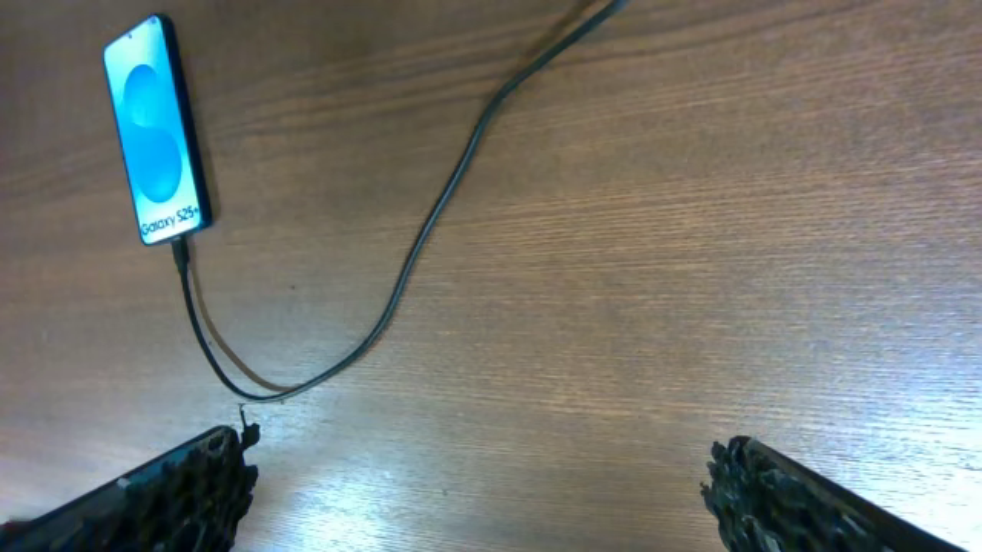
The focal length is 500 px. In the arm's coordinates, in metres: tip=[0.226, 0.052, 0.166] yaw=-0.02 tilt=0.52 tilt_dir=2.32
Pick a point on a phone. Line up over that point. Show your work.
Phone: at (144, 77)
Where the gripper would land: (616, 323)
Error right in the picture ≈ -0.345 m
Error up in the picture ≈ 0.166 m
Picture right, in the arm's axes = (cos(yaw), sin(yaw)) = (cos(-0.02), sin(-0.02)) = (1.000, -0.020)
Picture up, in the arm's axes = (-sin(yaw), cos(yaw)) = (0.020, 1.000)
Move = error right × picture right + error up × picture up = -0.345 × (1.000, -0.020) + 0.166 × (0.020, 1.000) = (-0.342, 0.173) m
New position = tip + move = (0.226, 0.052) + (-0.342, 0.173) = (-0.116, 0.225) m
Distance to move = √((-0.342)² + 0.173²) = 0.383 m
Lined up already (within 0.02 m)? 0.383 ≥ 0.02, so no
